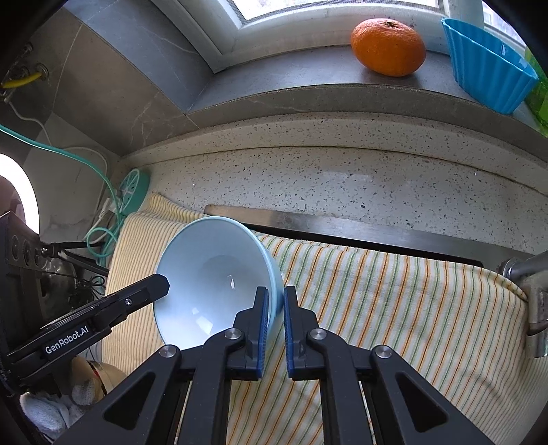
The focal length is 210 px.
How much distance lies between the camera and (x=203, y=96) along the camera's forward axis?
0.26 m

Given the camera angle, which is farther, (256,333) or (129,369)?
(129,369)

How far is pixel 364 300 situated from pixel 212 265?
0.12 metres

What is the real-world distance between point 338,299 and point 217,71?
381mm

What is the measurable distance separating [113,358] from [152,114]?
0.43m

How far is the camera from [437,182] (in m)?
0.18

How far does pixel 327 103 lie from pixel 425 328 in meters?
0.23

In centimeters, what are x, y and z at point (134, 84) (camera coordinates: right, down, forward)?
(-19.8, -21.6, 18.8)

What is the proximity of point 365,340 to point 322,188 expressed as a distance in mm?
163

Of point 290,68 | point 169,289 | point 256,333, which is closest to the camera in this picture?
point 256,333

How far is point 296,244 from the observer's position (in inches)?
7.49

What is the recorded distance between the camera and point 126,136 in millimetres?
336

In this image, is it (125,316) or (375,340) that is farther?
(375,340)

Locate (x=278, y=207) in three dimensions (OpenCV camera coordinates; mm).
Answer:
(5, -35, 244)

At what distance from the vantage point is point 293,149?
0.26 metres

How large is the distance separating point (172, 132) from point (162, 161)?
0.379 ft

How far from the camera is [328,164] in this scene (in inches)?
9.26

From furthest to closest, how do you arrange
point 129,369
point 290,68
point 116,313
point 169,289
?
point 129,369
point 290,68
point 169,289
point 116,313

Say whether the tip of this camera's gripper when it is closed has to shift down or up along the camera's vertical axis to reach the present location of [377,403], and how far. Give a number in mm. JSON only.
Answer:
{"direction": "down", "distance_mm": 19}

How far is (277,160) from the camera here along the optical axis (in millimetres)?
266

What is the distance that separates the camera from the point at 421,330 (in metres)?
0.12

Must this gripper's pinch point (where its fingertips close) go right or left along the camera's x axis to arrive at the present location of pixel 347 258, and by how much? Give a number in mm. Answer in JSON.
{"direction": "right", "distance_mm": 58}

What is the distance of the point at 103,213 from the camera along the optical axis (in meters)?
0.34

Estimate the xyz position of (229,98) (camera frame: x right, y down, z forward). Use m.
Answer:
(-0.058, -0.176, 0.221)

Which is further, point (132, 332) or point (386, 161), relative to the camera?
point (132, 332)

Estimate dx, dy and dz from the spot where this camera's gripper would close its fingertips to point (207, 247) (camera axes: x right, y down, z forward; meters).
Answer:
(-0.054, -0.029, 0.029)

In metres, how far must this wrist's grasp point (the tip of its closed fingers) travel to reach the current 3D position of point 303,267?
0.06
